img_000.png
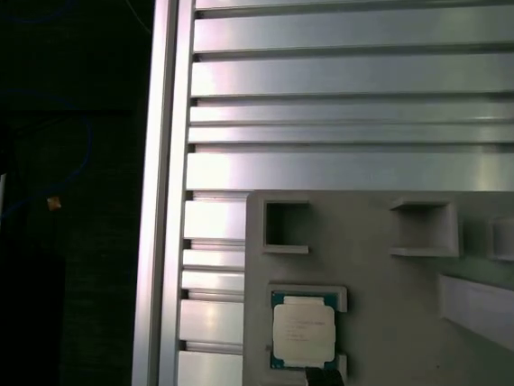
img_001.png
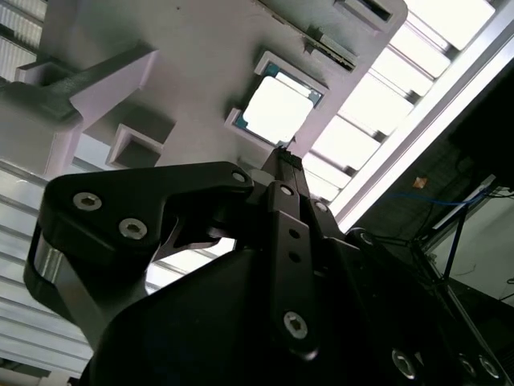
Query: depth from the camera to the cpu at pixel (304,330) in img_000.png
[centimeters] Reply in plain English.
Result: The distance between the camera and the cpu at pixel (304,330) in img_000.png comes out to 24.8 centimeters.
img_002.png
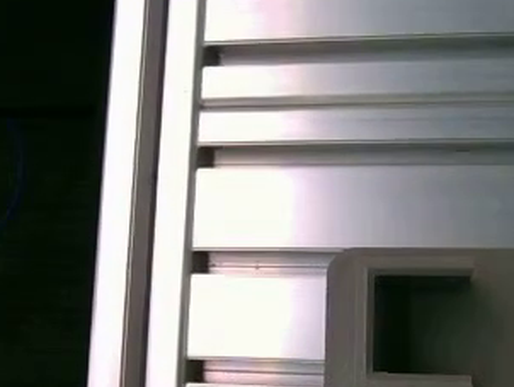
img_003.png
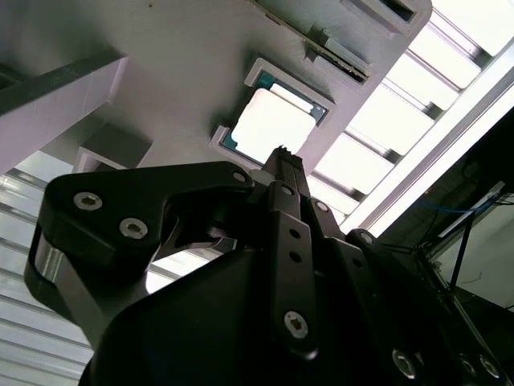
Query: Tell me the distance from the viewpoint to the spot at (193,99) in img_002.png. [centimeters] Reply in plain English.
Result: The spot at (193,99) in img_002.png has a depth from the camera of 26.2 centimeters.
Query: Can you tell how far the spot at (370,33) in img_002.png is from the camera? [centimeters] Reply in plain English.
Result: The spot at (370,33) in img_002.png is at a depth of 25.2 centimeters.
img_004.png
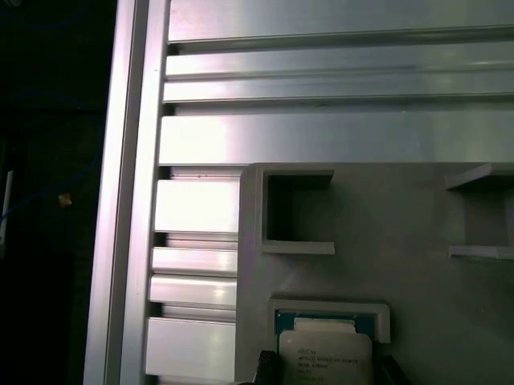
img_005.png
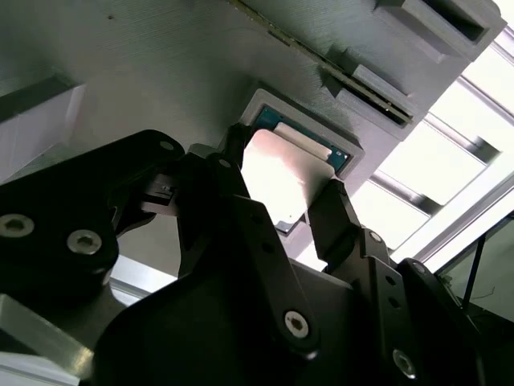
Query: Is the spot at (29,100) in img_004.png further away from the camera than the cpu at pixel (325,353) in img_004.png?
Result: yes
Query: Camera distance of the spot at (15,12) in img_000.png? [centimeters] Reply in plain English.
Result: Seen from the camera, the spot at (15,12) in img_000.png lies at a depth of 125.1 centimeters.
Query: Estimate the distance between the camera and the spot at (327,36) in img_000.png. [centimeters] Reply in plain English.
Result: The depth at the spot at (327,36) in img_000.png is 29.1 centimeters.
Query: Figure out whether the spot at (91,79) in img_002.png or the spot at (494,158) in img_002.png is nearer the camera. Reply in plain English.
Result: The nearer to the camera, of the spot at (494,158) in img_002.png and the spot at (91,79) in img_002.png, is the spot at (494,158) in img_002.png.
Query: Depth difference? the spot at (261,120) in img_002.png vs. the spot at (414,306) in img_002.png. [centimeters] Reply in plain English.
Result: Behind the spot at (414,306) in img_002.png, at a greater camera distance, sits the spot at (261,120) in img_002.png, by 3.5 centimeters.
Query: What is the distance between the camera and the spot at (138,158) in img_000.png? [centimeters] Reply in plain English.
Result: The spot at (138,158) in img_000.png has a depth from the camera of 111.4 centimeters.
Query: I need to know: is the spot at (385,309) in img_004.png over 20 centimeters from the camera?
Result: no
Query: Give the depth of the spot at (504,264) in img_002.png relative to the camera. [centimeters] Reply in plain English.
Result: Along the camera's viewing axis, the spot at (504,264) in img_002.png is 21.7 centimeters out.
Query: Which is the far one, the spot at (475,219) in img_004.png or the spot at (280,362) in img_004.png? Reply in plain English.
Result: Of the spot at (475,219) in img_004.png and the spot at (280,362) in img_004.png, the more distant from the viewpoint is the spot at (475,219) in img_004.png.
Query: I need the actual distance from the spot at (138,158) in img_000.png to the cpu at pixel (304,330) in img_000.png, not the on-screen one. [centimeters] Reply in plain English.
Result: Measured in 3D, the distance from the spot at (138,158) in img_000.png to the cpu at pixel (304,330) in img_000.png is 97.7 centimeters.
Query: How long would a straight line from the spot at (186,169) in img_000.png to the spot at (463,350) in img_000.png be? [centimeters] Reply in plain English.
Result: The distance from the spot at (186,169) in img_000.png to the spot at (463,350) in img_000.png is 24.6 centimeters.
